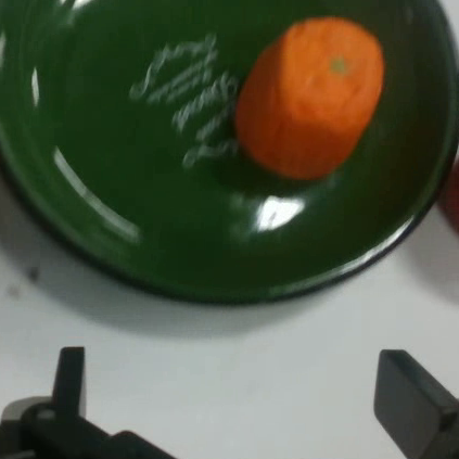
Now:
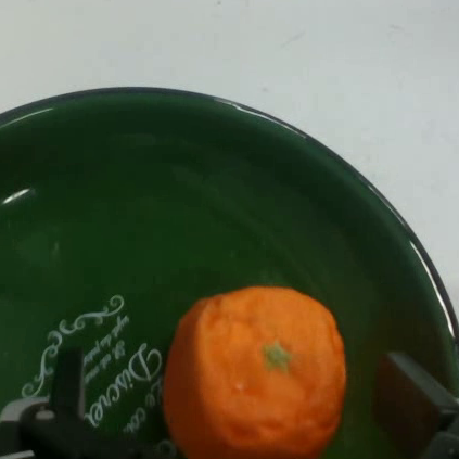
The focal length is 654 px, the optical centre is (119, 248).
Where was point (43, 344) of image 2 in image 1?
[151, 59]
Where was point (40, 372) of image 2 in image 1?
[145, 80]
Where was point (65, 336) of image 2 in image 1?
[167, 57]
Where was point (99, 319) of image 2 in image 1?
[194, 49]
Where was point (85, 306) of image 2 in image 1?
[186, 36]
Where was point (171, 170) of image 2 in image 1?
out of view
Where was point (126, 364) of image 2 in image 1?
[210, 86]
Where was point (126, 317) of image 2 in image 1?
[216, 50]
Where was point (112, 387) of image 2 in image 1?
[197, 101]
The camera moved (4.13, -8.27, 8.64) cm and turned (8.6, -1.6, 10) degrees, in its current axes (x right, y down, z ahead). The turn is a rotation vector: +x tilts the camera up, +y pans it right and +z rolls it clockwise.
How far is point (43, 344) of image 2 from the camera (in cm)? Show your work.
In image 1: (151, 59)
Lens distortion: small
Without the rotation = (151, 59) rotated by (-8.6, 1.6, -10) degrees = (144, 157)
Parallax in y = 157 - 344 = -187 px
Pixels from centre = 157 - 248 = -91 px
Depth = (focal length × move down - pixels from centre × move ahead) / parallax = (654 × (-8.27) - (-91) × 8.64) / (-187) = (-5408.58 - (-786.24)) / (-187) = -4622.34 / (-187) = 24.7 cm
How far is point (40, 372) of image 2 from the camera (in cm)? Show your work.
In image 1: (145, 80)
Lens distortion: small
Without the rotation = (145, 80) rotated by (-8.6, 1.6, -10) degrees = (142, 177)
Parallax in y = 177 - 372 = -195 px
Pixels from centre = 177 - 248 = -71 px
Depth = (focal length × move down - pixels from centre × move ahead) / parallax = (654 × (-8.27) - (-71) × 8.64) / (-195) = (-5408.58 - (-613.44)) / (-195) = -4795.14 / (-195) = 24.6 cm
